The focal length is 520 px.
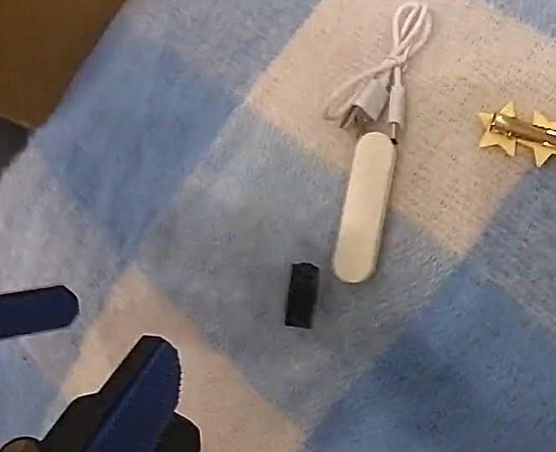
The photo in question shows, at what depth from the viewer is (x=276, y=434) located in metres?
0.231

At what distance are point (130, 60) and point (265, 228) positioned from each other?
14.1 cm

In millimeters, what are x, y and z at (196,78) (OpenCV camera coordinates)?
(-45, -78, 272)

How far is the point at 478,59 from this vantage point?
0.207 metres

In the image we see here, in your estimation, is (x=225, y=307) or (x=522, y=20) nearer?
(x=522, y=20)

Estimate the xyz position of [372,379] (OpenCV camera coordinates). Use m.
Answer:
(0.038, 0.065, 0.213)

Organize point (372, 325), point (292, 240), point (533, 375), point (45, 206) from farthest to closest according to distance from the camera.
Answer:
point (45, 206) → point (292, 240) → point (372, 325) → point (533, 375)

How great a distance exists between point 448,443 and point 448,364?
3.4cm

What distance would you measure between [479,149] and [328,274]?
84 mm

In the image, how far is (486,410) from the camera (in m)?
0.190

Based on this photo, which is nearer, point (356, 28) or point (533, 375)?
point (533, 375)

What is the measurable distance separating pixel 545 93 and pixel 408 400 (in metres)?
0.142

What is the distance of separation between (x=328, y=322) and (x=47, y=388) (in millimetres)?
200

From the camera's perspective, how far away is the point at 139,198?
27.9 cm

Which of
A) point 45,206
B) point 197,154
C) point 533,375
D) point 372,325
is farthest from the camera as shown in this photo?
point 45,206

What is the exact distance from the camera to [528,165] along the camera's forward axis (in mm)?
194

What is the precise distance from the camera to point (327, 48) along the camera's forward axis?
239 millimetres

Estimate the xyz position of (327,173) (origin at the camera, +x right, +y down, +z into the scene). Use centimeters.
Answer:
(2.2, -2.3, 23.2)

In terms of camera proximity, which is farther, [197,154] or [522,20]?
[197,154]

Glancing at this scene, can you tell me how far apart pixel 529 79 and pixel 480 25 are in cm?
3.4

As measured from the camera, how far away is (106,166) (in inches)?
11.56

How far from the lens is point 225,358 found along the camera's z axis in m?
0.247

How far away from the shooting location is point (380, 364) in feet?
0.697
